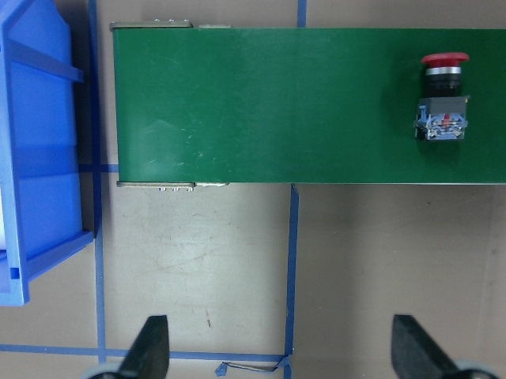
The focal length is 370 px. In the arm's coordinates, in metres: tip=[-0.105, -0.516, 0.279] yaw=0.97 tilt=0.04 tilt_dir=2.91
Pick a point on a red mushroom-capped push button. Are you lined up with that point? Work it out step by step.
Red mushroom-capped push button: pixel (441, 59)
Where the gripper would land: (270, 219)
Error right in the picture ≈ 0.160 m
Error up in the picture ≈ 0.162 m
Picture right, in the arm's axes = (cos(yaw), sin(yaw)) = (cos(0.97), sin(0.97)) = (0.565, 0.825)
Picture up, in the arm's axes = (-sin(yaw), cos(yaw)) = (-0.825, 0.565)
Move = error right · picture right + error up · picture up = 0.160 · (0.565, 0.825) + 0.162 · (-0.825, 0.565) = (-0.043, 0.224) m
Goal = tip + move = (-0.105, -0.516) + (-0.043, 0.224) = (-0.148, -0.292) m
Distance to move = √((-0.043)² + 0.224²) = 0.228 m
Lined up (within 0.02 m)? 0.228 ≥ 0.02, so no
